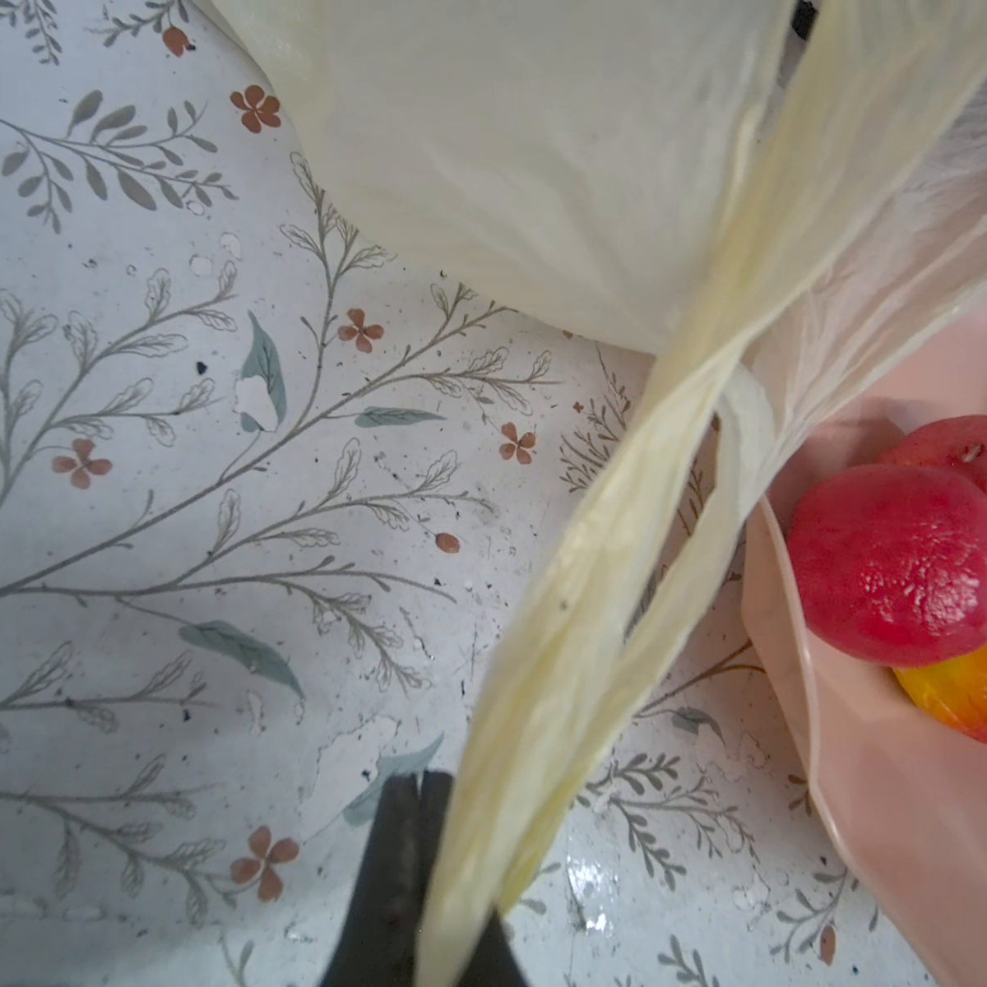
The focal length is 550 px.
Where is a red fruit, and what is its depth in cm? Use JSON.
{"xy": [896, 557], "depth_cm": 16.1}
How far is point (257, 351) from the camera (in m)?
0.166
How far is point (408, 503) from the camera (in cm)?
17.0
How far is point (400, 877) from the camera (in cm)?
6.8
